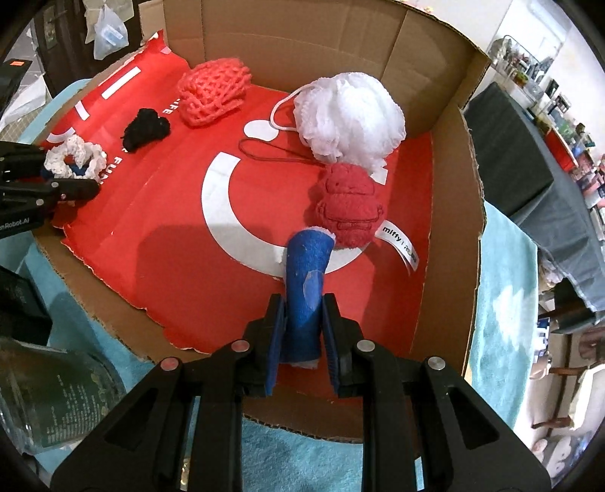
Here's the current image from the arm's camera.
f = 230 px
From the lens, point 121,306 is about 10.1 cm away.
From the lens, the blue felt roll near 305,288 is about 11.6 cm away.
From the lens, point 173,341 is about 10.1 cm away.
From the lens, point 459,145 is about 12.5 cm away.
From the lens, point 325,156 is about 16.7 cm away.
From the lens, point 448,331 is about 8.1 cm away.
